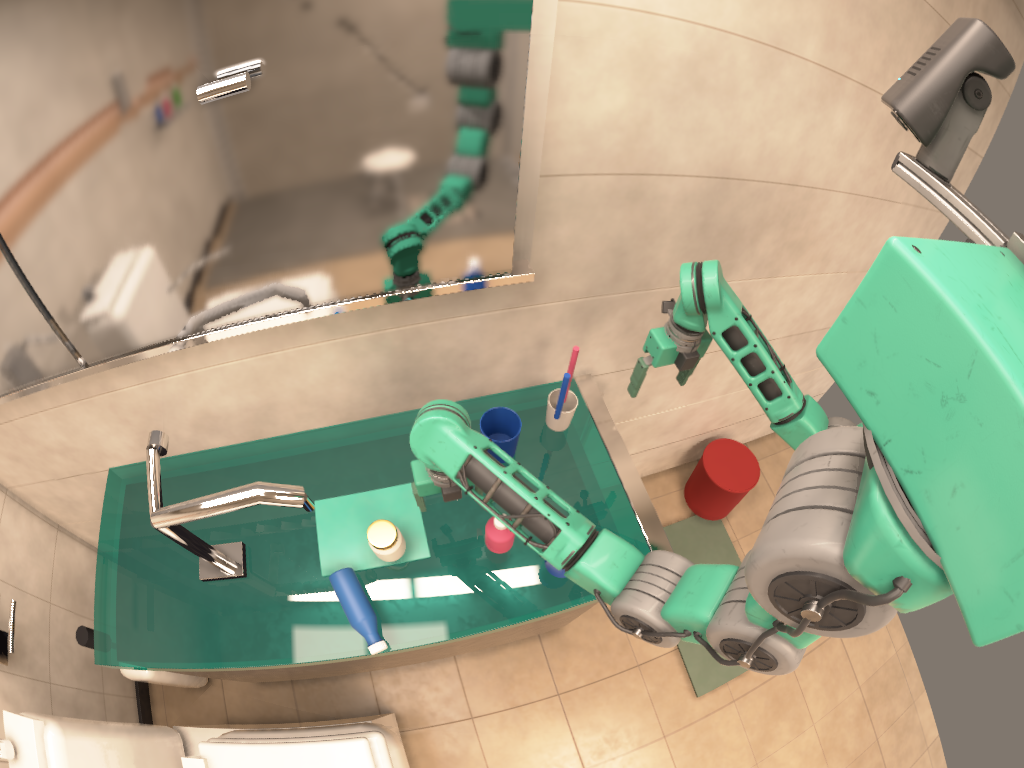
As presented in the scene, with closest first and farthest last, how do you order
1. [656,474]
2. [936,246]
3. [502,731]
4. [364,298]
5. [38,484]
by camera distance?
[936,246]
[364,298]
[38,484]
[502,731]
[656,474]

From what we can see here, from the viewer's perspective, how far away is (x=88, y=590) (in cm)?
106.5

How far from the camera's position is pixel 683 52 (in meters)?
0.545

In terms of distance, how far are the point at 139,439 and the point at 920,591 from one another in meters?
1.366

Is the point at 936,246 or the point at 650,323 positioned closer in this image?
the point at 936,246

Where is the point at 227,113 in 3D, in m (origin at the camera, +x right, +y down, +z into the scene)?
(-0.349, -0.332, 0.398)

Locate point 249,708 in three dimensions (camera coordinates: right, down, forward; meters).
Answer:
(-1.053, 1.302, 1.232)

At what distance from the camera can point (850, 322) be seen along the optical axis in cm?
16.7

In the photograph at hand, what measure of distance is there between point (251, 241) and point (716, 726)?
2144mm

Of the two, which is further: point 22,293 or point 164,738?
point 164,738

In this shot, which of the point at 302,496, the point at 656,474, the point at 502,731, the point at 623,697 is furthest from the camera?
the point at 656,474

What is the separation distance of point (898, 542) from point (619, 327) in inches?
37.73

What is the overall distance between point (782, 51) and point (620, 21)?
35.2 cm

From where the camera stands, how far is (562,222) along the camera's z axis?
30.63 inches

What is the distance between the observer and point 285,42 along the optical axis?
1.179ft

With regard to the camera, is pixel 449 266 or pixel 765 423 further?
pixel 765 423

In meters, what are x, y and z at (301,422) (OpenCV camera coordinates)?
(-0.516, 0.094, 1.007)

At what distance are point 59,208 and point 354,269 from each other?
1.638 feet

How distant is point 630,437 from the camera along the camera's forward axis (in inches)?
63.40

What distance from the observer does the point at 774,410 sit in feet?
2.083

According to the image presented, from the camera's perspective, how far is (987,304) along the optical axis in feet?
0.380

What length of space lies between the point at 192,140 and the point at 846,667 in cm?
278.1

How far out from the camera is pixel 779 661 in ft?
0.974
